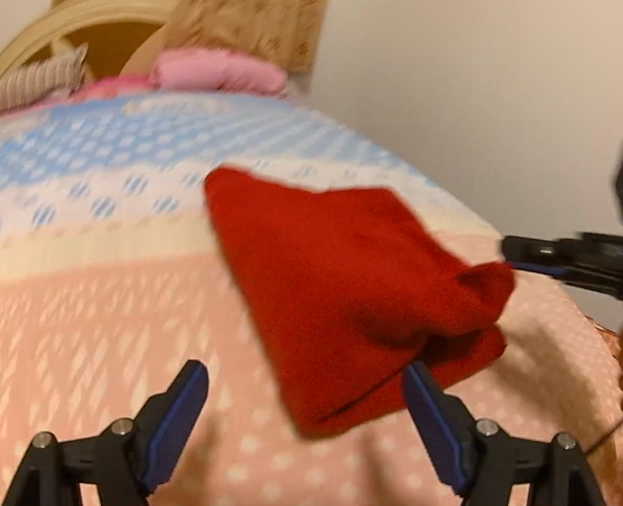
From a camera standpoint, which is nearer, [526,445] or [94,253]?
[526,445]

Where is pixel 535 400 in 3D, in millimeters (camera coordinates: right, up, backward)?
(211, -130, -202)

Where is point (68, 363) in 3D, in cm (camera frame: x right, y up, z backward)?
(-15.5, -6.6, -14.0)

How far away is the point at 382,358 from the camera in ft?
0.555

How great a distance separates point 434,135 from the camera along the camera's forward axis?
4.925ft

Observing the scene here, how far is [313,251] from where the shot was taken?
20.9 cm

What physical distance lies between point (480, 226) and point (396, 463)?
20.62 inches

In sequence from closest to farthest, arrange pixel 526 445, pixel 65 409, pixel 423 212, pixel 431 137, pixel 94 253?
1. pixel 526 445
2. pixel 65 409
3. pixel 94 253
4. pixel 423 212
5. pixel 431 137

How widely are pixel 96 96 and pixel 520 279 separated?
1338mm

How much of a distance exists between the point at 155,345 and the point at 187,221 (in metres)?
0.156

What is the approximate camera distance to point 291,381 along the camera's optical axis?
6.49 inches

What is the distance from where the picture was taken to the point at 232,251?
23.7 centimetres

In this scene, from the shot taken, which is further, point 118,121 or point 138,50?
point 138,50

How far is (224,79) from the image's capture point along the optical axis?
1.018m

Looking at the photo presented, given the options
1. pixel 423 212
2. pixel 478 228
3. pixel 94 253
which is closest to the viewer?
pixel 94 253

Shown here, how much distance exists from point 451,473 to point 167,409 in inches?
3.35

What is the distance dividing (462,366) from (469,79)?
1.566m

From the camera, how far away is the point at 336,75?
1746 mm

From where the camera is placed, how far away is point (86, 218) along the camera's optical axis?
0.260 m

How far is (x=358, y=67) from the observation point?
5.783 ft

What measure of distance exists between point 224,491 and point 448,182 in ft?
5.413

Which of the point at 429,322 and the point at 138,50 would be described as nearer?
the point at 429,322

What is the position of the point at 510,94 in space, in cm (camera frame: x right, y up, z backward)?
(91.3, 75.6, -105.5)
